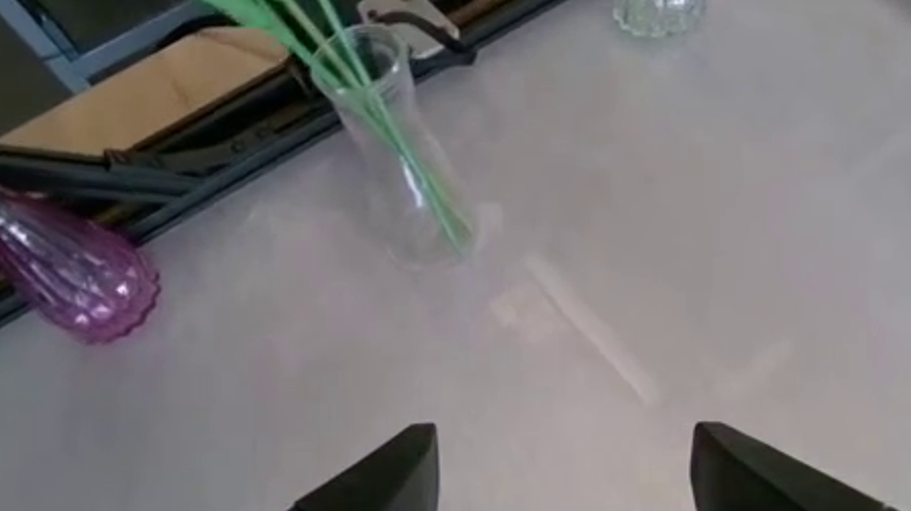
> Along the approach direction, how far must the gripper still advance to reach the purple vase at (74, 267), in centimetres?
28.5 cm
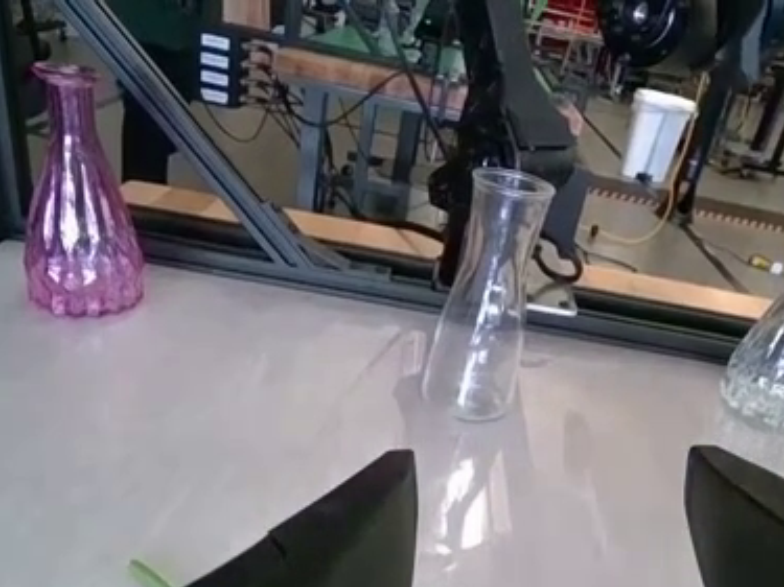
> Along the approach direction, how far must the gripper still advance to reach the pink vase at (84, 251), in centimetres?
32.5 cm
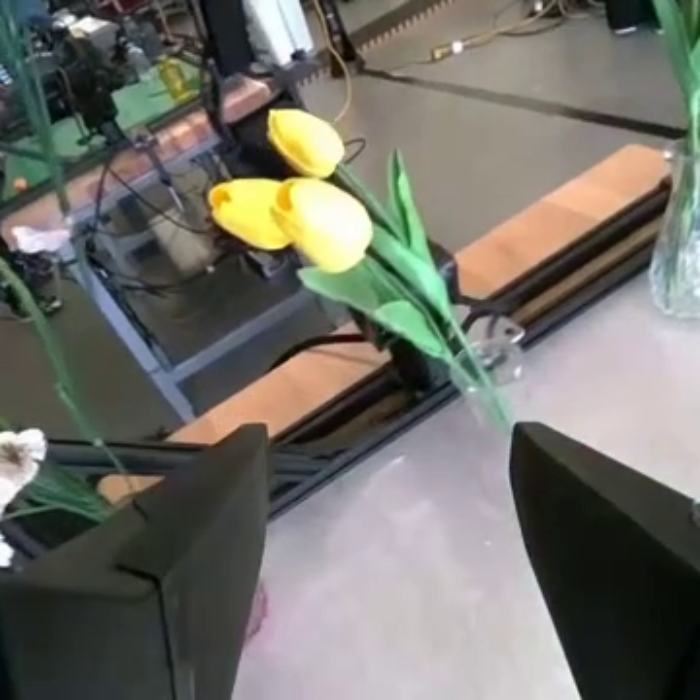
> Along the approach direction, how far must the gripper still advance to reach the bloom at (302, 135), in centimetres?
27.8 cm
